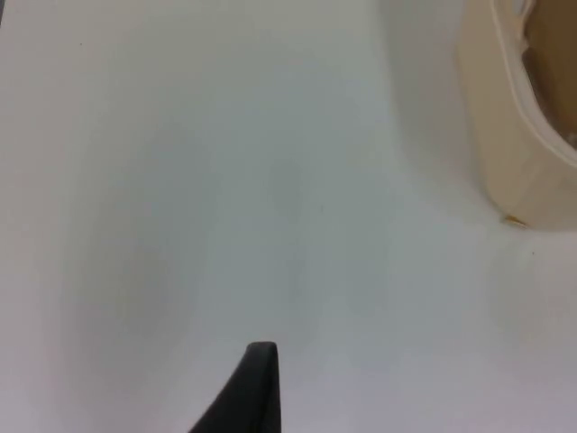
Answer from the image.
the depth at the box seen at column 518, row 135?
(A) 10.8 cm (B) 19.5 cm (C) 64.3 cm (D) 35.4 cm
D
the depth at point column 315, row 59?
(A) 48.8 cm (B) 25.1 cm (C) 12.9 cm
A
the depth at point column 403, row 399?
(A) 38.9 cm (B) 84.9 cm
A
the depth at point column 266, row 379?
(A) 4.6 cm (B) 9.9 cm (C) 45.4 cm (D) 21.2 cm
B
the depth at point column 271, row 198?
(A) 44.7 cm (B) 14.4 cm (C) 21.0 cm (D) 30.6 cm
A
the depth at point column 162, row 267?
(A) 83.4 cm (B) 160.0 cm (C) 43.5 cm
C
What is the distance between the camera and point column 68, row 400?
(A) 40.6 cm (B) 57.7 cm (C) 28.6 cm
A
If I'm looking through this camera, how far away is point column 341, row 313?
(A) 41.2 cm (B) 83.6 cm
A
